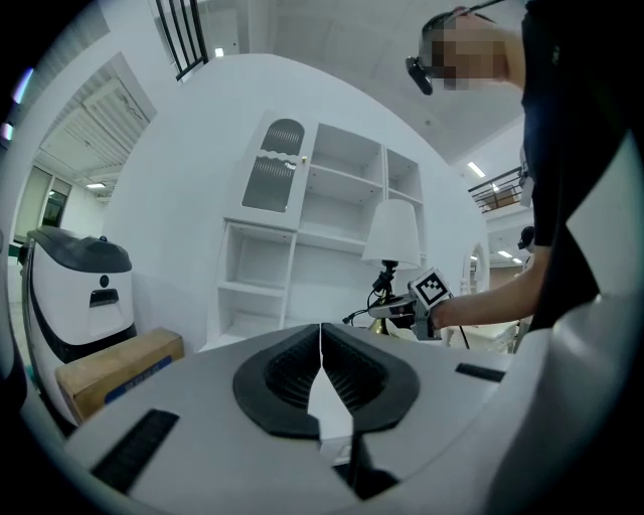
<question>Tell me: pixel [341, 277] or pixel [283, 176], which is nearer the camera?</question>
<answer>Pixel [283, 176]</answer>
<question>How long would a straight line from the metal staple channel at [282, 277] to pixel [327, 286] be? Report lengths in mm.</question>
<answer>I can't find the metal staple channel in this picture.</answer>
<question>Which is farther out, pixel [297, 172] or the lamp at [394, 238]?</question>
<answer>Pixel [297, 172]</answer>
